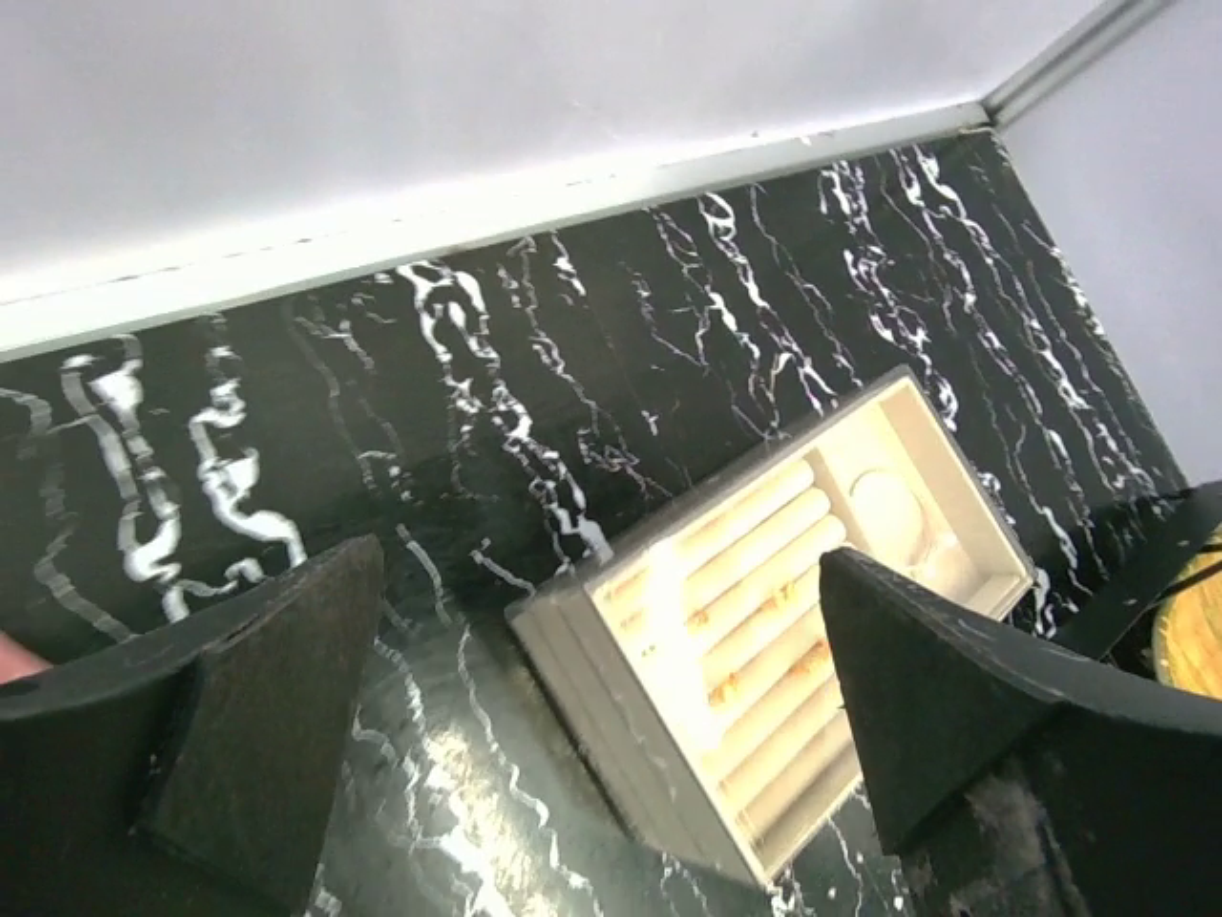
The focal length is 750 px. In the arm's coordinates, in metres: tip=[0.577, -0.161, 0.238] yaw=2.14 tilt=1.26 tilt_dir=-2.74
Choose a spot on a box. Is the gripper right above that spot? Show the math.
Box: pixel (680, 654)
Spot straight below the gripper: (382, 659)
Error right in the picture ~ 0.105 m
Error up in the picture ~ 0.001 m
Picture right, in the arm's axes = (cos(yaw), sin(yaw)) = (cos(2.14), sin(2.14)) = (-0.539, 0.842)
Picture up, in the arm's axes = (-sin(yaw), cos(yaw)) = (-0.842, -0.539)
Move = error right * picture right + error up * picture up = 0.105 * (-0.539, 0.842) + 0.001 * (-0.842, -0.539) = (-0.057, 0.088) m
Goal = tip + move = (0.577, -0.161) + (-0.057, 0.088) = (0.520, -0.073) m
Distance to move = sqrt((-0.057)**2 + 0.088**2) = 0.105 m
Lined up (within 0.02 m)? 0.105 >= 0.02, so no
